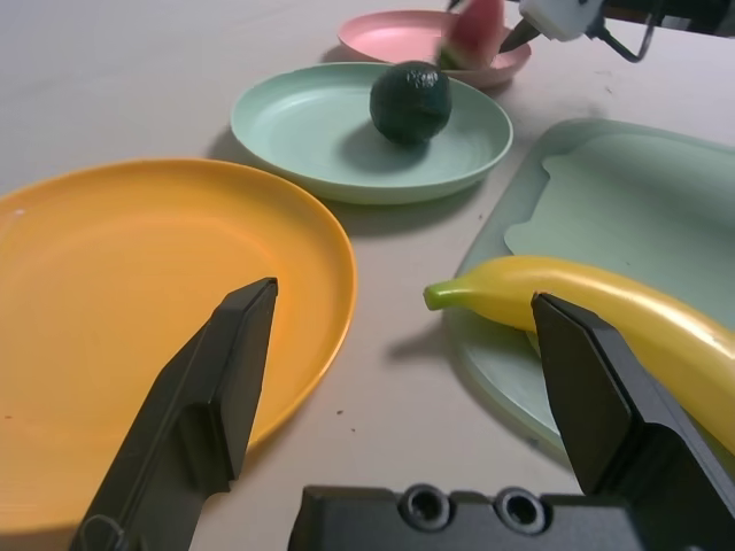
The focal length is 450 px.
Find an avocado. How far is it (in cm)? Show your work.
Position in the image: (409, 96)
Edges: (410, 62), (410, 144)
Size in the image = 144 − 62 = 82 px
Real size ≈ 5.2 cm
Depth = focal length × real size / size in the image = 450 × 5.2 / 82 = 28.5 cm
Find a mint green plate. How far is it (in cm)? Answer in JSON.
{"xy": [302, 121], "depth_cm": 34.1}
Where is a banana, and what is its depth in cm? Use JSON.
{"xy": [685, 349], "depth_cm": 16.4}
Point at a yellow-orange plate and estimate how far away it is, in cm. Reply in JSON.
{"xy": [121, 255], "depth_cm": 23.1}
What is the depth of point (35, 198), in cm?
23.6
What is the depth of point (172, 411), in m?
0.076
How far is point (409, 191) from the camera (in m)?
0.252
